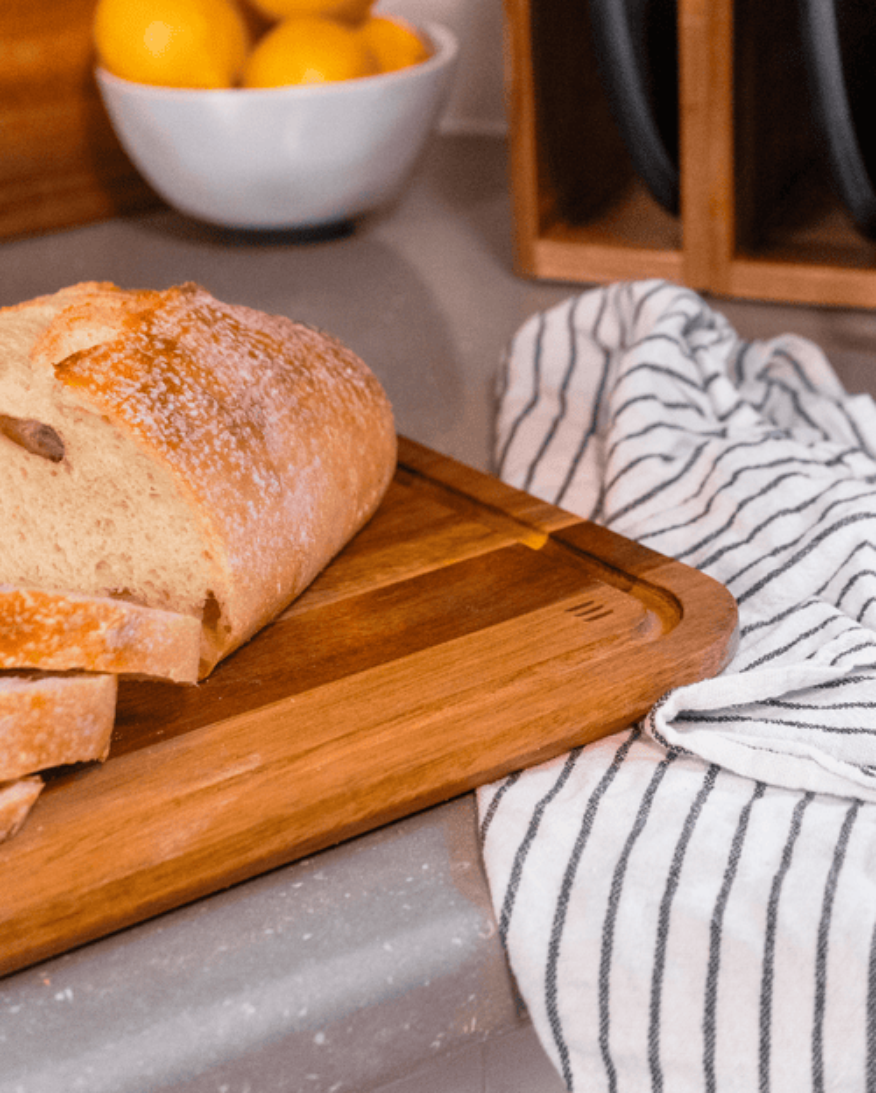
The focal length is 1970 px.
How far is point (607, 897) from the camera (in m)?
0.623
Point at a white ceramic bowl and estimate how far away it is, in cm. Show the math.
Location: (282, 142)
Edges: (132, 156), (433, 125)
Span in pixels = √((433 - 132)² + (156 - 125)²) = 303 px
Actual span ≈ 15.3 cm
Distance from the camera = focal length × actual span / span in pixels = 1970 × 15.3 / 303 = 99.5 cm
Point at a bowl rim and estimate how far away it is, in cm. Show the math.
Location: (302, 90)
Edges: (98, 83), (456, 55)
Span in pixels = √((456 - 98)² + (83 - 55)²) = 359 px
Actual span ≈ 18.8 cm
Distance from the camera = focal length × actual span / span in pixels = 1970 × 18.8 / 359 = 103.2 cm
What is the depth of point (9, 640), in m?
0.650
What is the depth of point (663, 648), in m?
0.688
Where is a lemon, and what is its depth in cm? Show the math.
Location: (307, 55)
Edges: (247, 62), (367, 48)
Span in pixels = √((367 - 247)² + (62 - 48)²) = 121 px
Actual span ≈ 5.9 cm
Distance from the camera = focal length × actual span / span in pixels = 1970 × 5.9 / 121 = 96.1 cm
